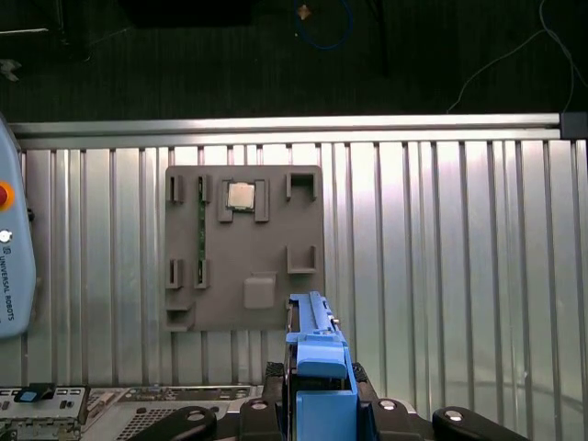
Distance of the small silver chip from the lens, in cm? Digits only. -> 46.7
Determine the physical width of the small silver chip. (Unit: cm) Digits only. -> 3.3
